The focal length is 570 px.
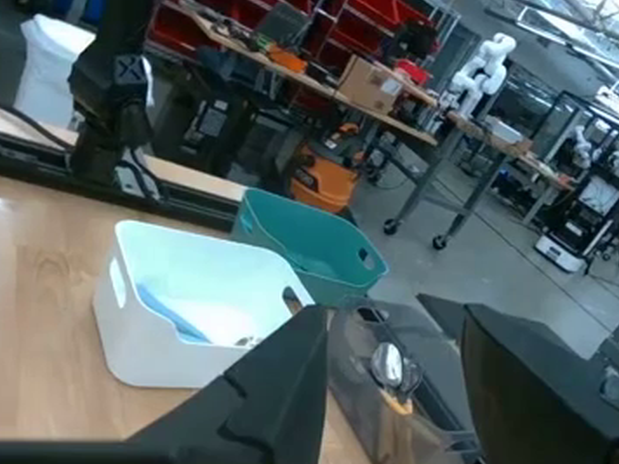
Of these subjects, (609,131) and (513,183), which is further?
(513,183)

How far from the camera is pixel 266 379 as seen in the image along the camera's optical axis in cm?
7.3

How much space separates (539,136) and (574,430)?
5948 mm

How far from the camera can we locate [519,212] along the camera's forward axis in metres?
5.670

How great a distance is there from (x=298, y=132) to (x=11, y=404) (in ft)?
10.231

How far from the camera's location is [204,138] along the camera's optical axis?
3.166 m

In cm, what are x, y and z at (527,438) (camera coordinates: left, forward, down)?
(-3.0, 7.5, 2.8)

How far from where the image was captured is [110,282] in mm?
501

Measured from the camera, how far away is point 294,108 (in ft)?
11.693

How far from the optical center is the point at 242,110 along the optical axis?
3096mm

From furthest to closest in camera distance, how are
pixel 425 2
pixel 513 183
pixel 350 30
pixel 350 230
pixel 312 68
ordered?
pixel 513 183 > pixel 425 2 > pixel 350 30 > pixel 312 68 > pixel 350 230

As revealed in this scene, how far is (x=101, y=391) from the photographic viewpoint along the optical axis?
1.487 ft

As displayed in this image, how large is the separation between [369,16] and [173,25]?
187.0 cm

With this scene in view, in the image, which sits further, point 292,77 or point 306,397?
point 292,77

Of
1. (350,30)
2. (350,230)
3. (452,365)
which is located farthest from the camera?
(350,30)

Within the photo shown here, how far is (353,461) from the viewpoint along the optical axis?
534 mm

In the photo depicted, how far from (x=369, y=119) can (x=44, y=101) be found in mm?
2001

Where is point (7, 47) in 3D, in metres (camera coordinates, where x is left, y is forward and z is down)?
(1.548, 2.939, -0.949)

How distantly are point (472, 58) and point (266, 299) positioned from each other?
341.2 cm

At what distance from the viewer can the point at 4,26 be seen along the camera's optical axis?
9.191 ft

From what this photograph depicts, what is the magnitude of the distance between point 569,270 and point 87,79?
5.446 metres

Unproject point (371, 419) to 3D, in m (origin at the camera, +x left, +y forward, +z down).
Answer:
(-0.063, 0.564, 0.189)

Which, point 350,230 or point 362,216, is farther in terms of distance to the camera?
point 362,216
